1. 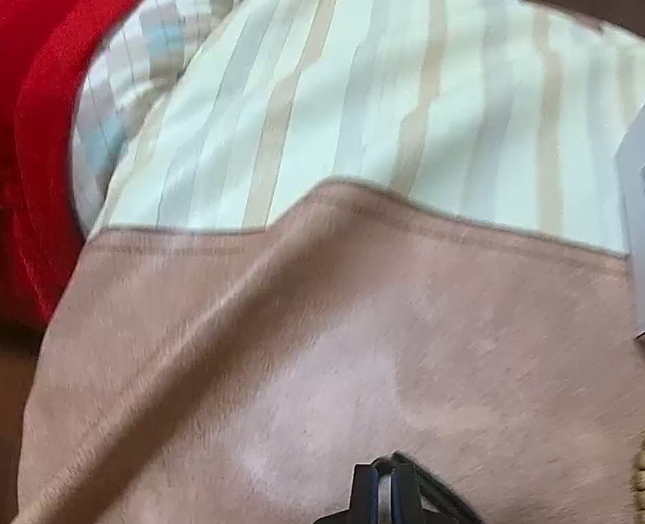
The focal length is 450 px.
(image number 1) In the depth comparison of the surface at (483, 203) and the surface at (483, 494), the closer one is the surface at (483, 494).
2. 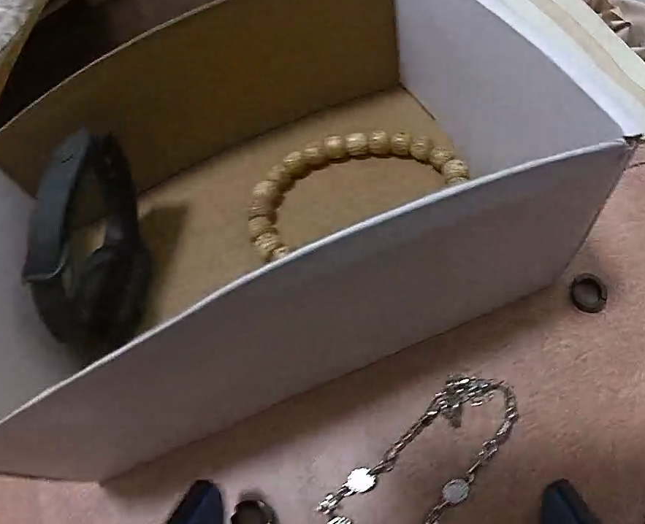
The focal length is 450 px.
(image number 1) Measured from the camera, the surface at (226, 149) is 23.3 cm away.
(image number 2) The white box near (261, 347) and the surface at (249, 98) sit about 11.9 cm from each other.
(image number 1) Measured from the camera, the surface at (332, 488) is 15.7 cm away.
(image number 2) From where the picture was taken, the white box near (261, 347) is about 9.5 cm away.
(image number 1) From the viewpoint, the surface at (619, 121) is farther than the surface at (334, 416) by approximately 6.1 cm.
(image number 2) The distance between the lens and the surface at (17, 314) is 12.8 cm.
